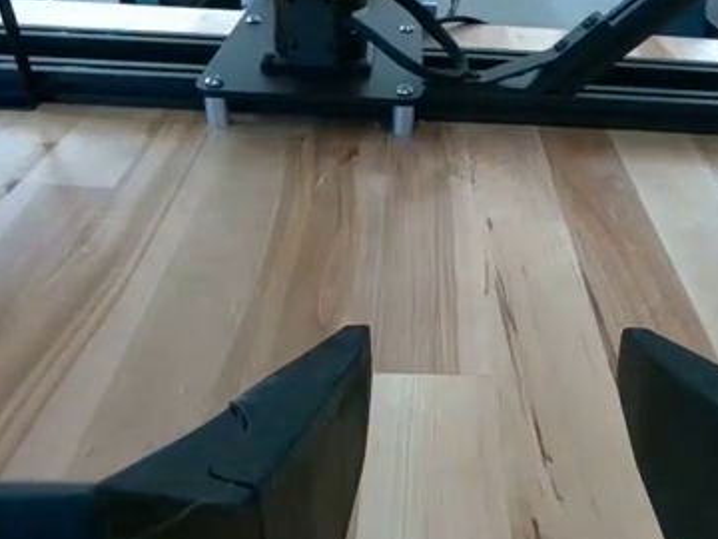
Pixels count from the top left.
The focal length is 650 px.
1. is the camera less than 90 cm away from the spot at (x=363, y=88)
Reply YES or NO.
YES
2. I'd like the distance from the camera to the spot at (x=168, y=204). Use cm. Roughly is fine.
33 cm
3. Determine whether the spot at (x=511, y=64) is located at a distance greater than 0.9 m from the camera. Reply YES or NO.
NO
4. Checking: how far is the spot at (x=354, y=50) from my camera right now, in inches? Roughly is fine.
15 in
